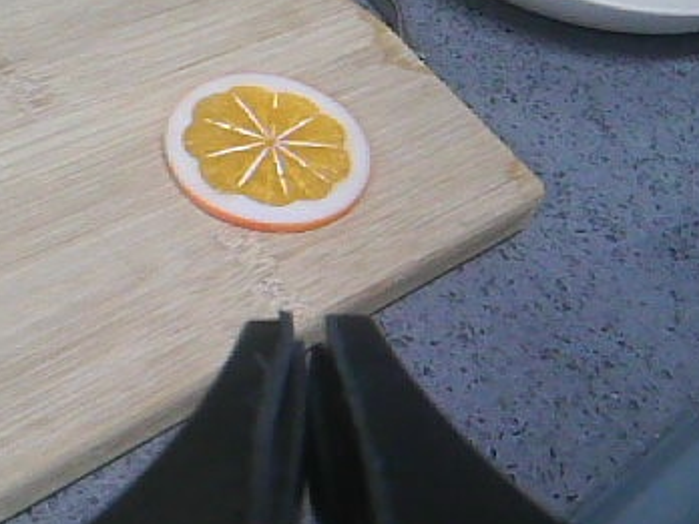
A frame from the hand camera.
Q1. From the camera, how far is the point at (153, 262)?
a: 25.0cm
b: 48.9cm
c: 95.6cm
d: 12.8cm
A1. a

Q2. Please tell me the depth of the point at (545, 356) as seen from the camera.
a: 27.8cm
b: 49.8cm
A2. a

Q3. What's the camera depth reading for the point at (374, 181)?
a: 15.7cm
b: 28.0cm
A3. b

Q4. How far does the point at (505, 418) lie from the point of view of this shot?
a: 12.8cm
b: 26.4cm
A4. b

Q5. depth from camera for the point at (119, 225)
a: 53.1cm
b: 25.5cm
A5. b

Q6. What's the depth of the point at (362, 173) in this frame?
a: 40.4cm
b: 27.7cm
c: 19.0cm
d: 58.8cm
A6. b

